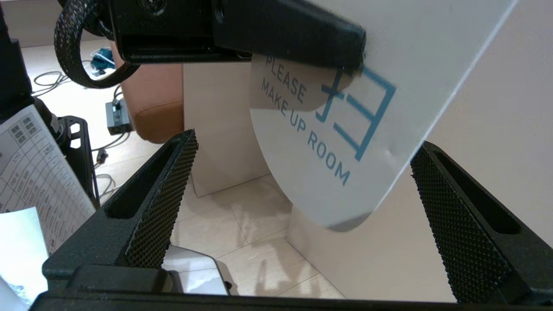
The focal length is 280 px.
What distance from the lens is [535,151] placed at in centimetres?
31.6

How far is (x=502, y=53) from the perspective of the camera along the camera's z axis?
296mm

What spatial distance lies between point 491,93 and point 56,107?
178.2 cm

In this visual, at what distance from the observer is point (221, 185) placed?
1.115 meters

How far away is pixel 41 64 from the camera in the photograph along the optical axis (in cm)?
169.9

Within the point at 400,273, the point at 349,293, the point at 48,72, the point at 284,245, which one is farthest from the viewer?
the point at 48,72

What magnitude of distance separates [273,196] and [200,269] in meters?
0.485

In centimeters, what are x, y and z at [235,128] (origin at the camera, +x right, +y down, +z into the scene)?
(-14.0, -9.3, 95.2)

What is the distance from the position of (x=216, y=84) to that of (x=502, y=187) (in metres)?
0.701

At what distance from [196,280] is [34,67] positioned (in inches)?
72.03

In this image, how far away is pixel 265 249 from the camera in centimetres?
94.8

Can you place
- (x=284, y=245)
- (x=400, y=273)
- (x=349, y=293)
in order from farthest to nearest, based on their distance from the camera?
(x=284, y=245)
(x=349, y=293)
(x=400, y=273)

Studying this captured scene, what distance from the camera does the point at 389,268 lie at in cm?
61.4

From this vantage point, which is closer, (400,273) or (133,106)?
(400,273)

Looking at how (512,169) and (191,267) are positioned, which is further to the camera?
(191,267)

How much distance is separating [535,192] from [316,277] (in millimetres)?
665

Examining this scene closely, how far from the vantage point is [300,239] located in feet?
2.870

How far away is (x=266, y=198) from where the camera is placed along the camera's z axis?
1.098 meters

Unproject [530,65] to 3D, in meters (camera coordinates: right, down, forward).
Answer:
(0.262, -0.092, 0.283)

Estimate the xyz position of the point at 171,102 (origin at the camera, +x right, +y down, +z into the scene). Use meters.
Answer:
(-0.307, -0.153, 0.811)

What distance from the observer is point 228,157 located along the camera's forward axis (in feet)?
3.370

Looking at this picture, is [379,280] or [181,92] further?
[181,92]

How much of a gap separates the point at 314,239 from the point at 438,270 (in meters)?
0.358
